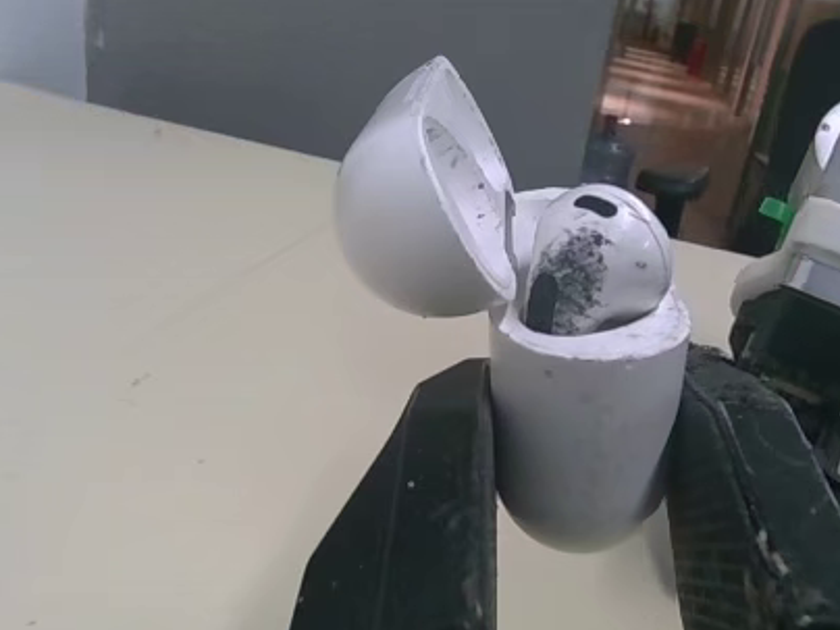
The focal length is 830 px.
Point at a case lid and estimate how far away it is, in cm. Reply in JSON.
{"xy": [425, 192], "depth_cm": 7.0}
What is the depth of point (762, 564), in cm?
6.2
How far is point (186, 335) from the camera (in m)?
0.368
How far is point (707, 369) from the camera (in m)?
0.084
